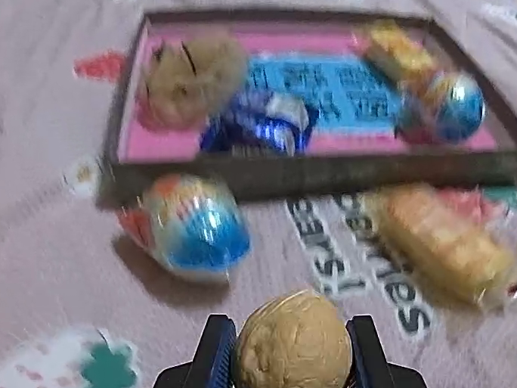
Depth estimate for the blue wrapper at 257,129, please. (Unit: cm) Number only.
30.5
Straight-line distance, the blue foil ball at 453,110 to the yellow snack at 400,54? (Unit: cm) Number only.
11.0
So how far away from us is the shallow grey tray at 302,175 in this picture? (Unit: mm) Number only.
296
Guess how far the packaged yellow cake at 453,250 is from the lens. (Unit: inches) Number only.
9.4
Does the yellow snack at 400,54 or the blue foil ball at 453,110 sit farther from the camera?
yellow snack
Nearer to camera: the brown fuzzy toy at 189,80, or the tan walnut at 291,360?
tan walnut
